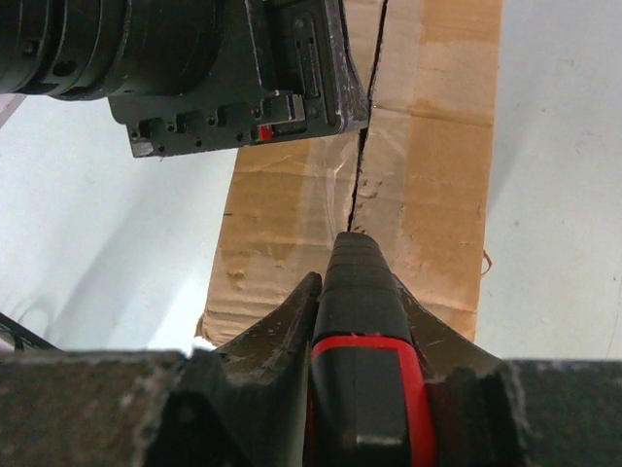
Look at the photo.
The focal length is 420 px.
Work out how far the red-handled utility knife at (361,379) is from the camera's viewpoint.
Answer:
7.3 cm
Tell me which of the surface at (43,116) and the surface at (376,178) sits nearer to the lens.
Answer:
the surface at (376,178)
In three-dimensional space, how far apart are the surface at (414,266) and the red-handled utility knife at (361,379)?
Answer:
12.9 cm
Next, the distance between the surface at (501,81) and the surface at (494,213).
Answer:
15.7 cm
What's the length of the vector from the surface at (376,178) to the surface at (546,101)?
Answer:
33.9 cm
What is the true 3D distance from the surface at (219,58) to the surface at (43,116)?
Answer:
44.9 cm
What's the depth of the surface at (494,213) in this frame?
Answer:
40.9 cm
